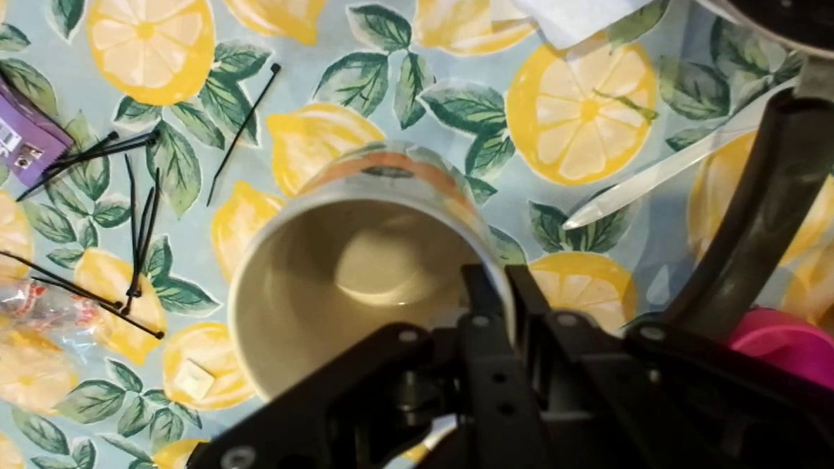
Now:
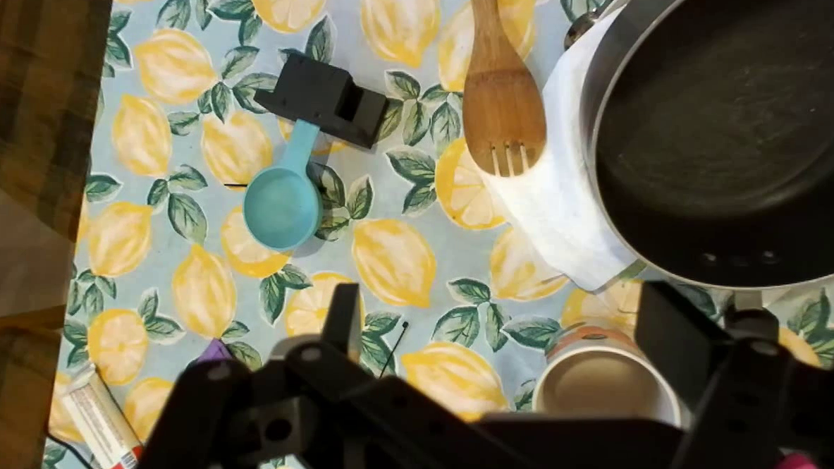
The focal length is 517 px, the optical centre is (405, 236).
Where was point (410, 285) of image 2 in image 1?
[289, 4]
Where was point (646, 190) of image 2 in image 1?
out of view
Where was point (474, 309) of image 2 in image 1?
[384, 58]
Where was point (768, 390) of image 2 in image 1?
on the gripper
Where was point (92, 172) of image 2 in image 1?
out of view
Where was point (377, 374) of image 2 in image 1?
[229, 139]
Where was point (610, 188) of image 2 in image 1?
out of view
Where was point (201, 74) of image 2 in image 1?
out of view
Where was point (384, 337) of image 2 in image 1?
[243, 84]
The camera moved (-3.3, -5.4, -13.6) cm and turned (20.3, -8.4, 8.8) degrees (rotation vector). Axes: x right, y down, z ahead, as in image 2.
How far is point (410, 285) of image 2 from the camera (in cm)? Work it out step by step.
Match in image 1: (289, 4)
Lens distortion: small
Without the rotation = (289, 4) rotated by (-20.3, 8.4, -8.8) degrees = (356, 216)
Disparity in y = 216 − 285 = -69 px
Pixels from centre = 216 − 236 = -20 px
Depth = (focal length × move down − pixels from centre × move ahead) ÷ disparity = (517 × (-5.4) − (-20) × (-13.6)) ÷ (-69) = (-2791.8 − 272) ÷ (-69) = -3063.8 ÷ (-69) = 44.4 cm
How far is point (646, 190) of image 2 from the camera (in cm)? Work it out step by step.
Match in image 1: out of view, so can't triangulate
Depth ≈ 36.6 cm
